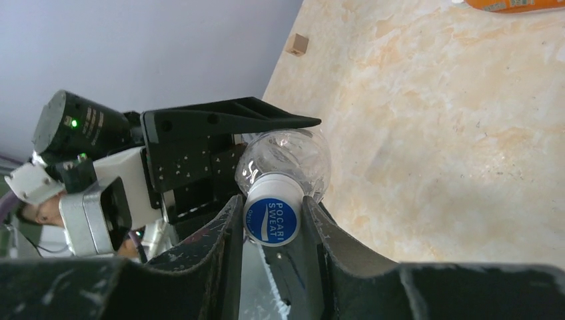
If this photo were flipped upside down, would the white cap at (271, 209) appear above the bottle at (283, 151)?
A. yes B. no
A
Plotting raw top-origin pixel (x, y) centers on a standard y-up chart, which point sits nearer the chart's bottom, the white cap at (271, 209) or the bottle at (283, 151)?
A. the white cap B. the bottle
B
